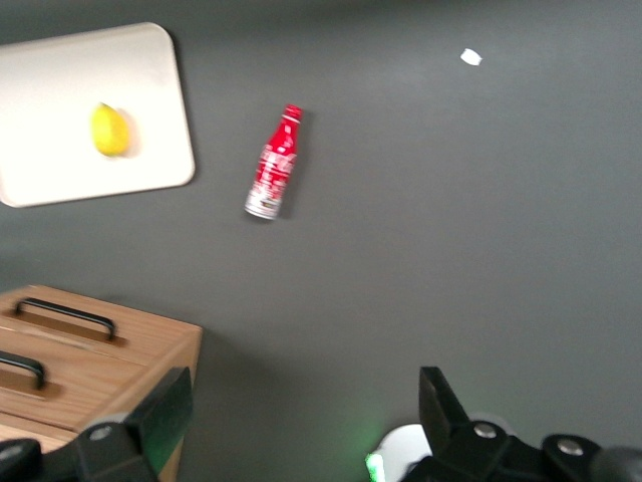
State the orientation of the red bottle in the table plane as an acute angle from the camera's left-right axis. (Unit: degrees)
70°
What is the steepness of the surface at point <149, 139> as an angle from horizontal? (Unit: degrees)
1°
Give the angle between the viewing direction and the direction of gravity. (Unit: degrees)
10°
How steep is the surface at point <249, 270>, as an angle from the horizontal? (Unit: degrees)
0°
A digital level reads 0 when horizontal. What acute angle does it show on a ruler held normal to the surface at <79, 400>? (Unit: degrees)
3°
